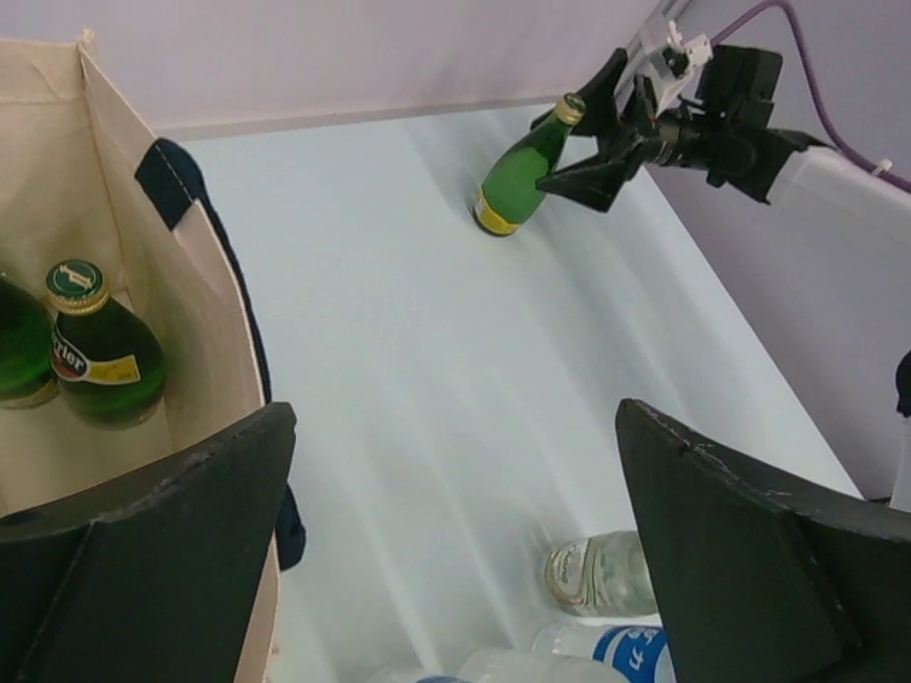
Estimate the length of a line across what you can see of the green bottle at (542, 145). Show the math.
Real size ≈ 18.1 cm
Edges: (486, 231), (576, 96)
Apparent size = sqrt((576 - 486)^2 + (231 - 96)^2) = 162 px
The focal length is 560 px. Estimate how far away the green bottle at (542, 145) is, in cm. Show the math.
Depth = focal length * real size / apparent size = 560 * 18.1 / 162 = 62.6 cm
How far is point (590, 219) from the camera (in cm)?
74.8
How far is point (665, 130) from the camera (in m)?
0.545
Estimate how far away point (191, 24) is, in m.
0.487
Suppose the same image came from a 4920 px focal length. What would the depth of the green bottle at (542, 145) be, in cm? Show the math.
Depth = focal length * real size / apparent size = 4920 * 18.1 / 162 = 549.7 cm
